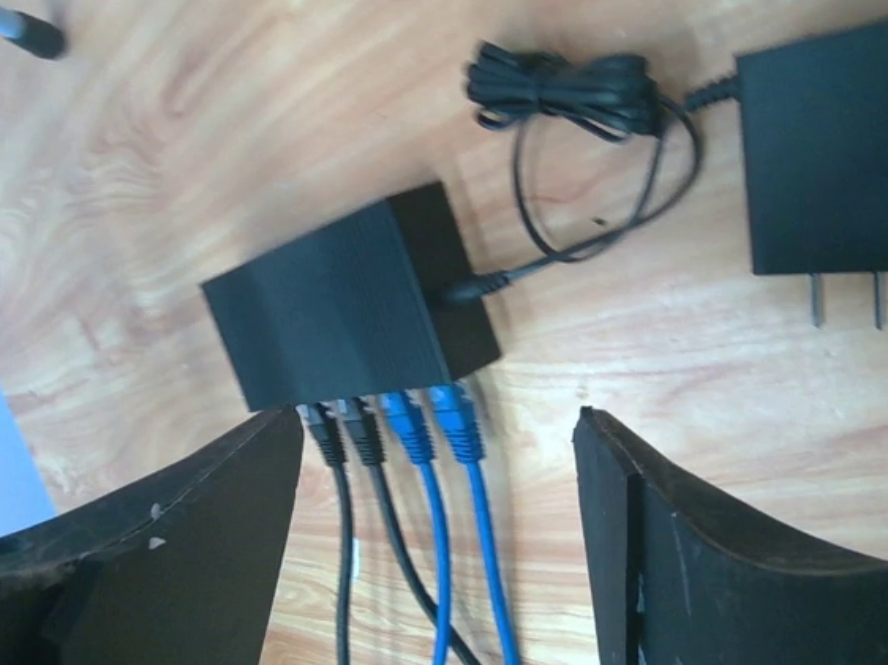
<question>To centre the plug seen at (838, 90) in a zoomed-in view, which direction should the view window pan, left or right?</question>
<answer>right</answer>
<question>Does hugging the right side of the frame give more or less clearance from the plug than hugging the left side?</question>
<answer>less</answer>
